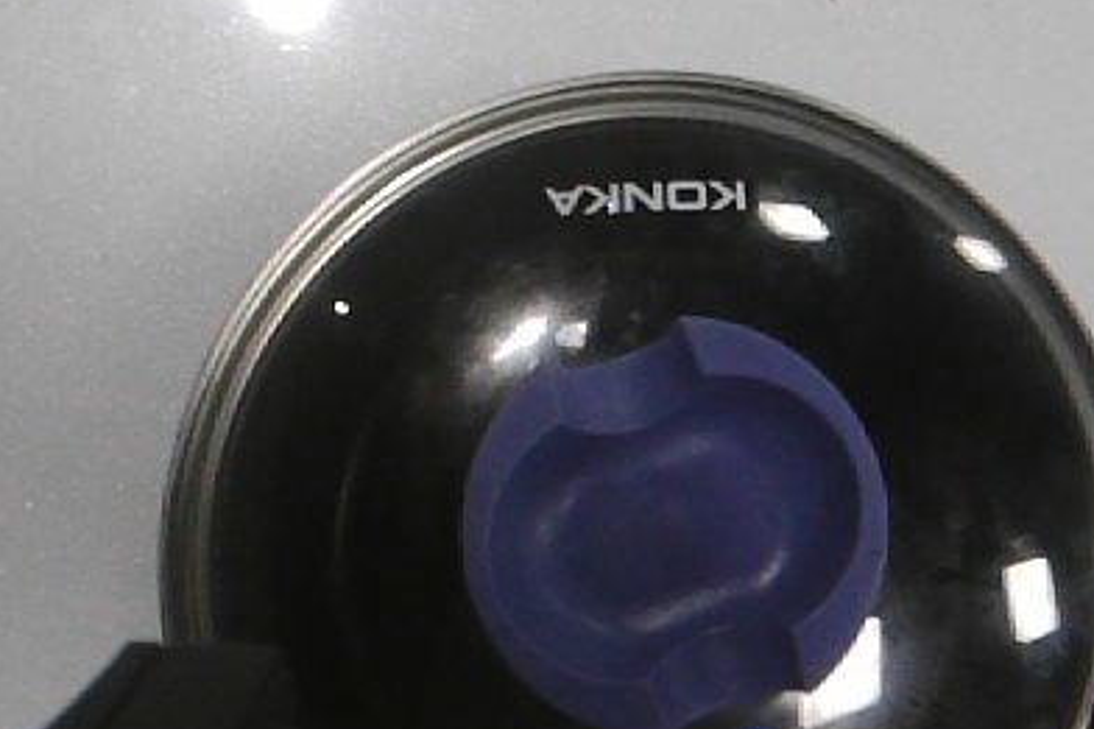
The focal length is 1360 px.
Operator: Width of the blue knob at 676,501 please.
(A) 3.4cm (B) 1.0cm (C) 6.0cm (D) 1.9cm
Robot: C
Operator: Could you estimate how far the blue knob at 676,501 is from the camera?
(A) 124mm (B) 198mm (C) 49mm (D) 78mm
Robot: B
